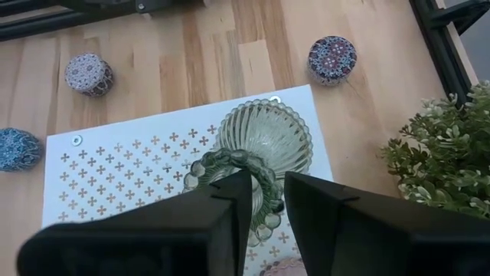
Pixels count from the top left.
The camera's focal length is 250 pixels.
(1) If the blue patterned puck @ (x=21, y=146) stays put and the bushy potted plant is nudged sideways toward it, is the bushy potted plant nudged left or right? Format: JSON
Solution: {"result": "left"}
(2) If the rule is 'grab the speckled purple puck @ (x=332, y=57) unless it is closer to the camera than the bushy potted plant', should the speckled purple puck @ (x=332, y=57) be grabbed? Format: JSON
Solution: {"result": "yes"}
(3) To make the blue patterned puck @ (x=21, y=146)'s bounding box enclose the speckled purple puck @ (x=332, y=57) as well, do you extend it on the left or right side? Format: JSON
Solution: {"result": "right"}
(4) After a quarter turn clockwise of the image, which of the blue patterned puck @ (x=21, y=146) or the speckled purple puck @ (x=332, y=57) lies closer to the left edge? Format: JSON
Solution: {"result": "the blue patterned puck"}
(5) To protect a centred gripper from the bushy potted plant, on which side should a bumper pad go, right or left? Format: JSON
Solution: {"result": "right"}
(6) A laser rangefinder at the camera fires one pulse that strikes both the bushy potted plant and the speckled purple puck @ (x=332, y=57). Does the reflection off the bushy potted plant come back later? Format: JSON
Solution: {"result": "no"}
